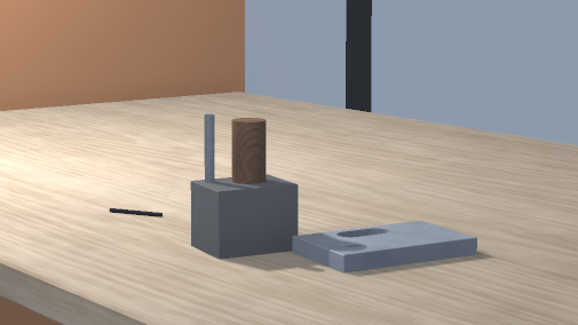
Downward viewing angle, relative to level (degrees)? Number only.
9
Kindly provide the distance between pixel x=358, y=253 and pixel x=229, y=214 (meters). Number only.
0.112
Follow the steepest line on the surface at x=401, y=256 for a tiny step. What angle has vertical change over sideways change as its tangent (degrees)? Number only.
90
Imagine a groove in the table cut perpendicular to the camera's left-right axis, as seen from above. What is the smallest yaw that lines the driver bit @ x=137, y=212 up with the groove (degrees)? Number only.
65
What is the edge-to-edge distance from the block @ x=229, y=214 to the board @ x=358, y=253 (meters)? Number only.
0.007
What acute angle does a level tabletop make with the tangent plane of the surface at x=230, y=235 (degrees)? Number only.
90
